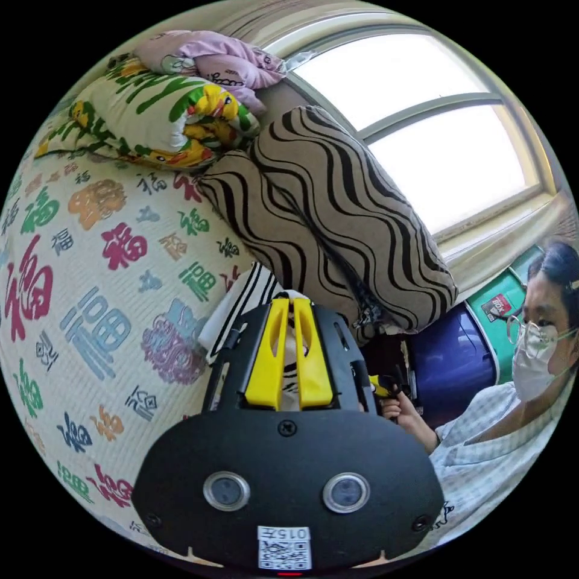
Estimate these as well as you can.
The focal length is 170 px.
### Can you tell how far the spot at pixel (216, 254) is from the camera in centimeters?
Relative to the camera, the spot at pixel (216, 254) sits at a depth of 48.4 centimeters.

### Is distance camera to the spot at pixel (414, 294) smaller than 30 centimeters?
No

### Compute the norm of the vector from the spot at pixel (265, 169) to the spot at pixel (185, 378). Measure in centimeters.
Measured point to point, the spot at pixel (265, 169) and the spot at pixel (185, 378) are 64.6 centimeters apart.

